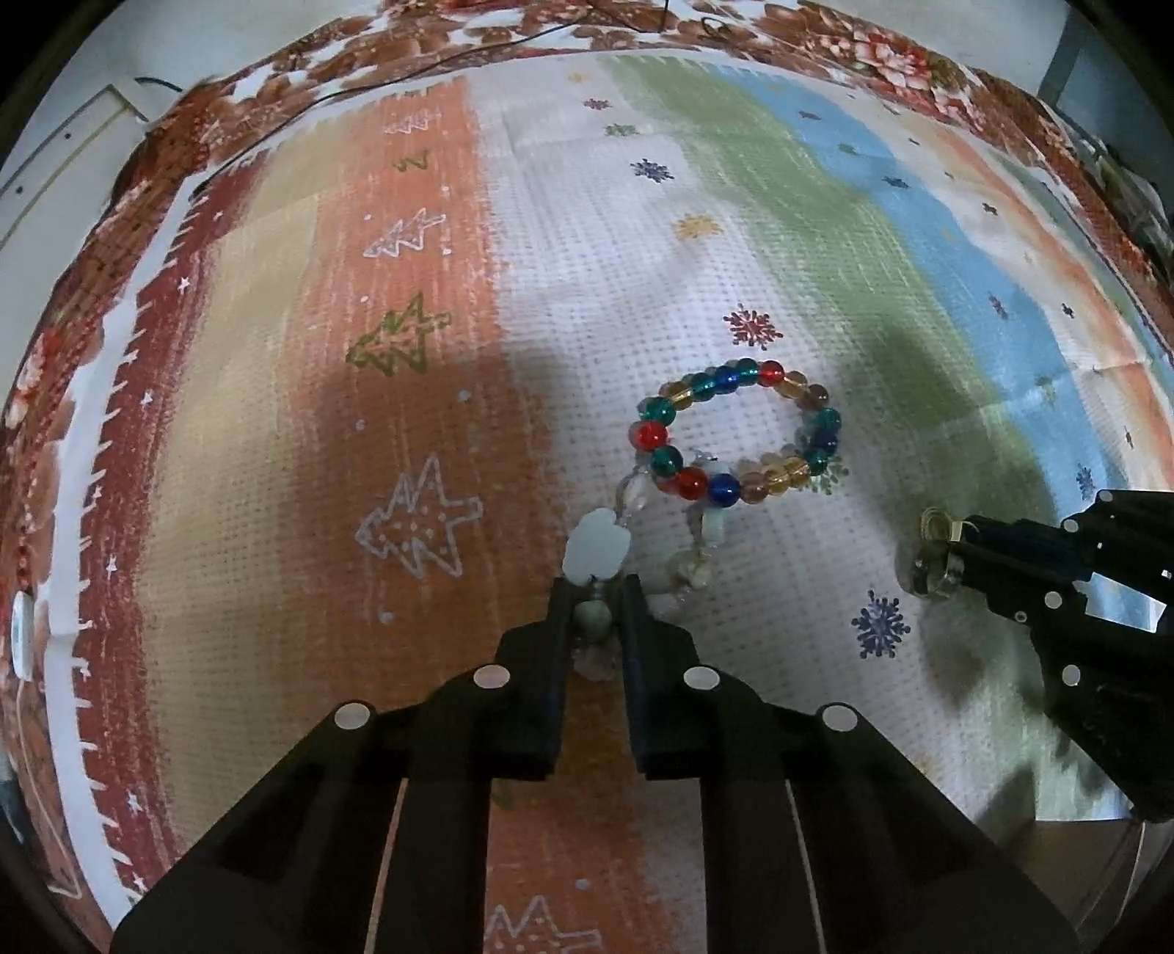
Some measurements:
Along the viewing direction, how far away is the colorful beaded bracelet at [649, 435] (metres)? 0.135
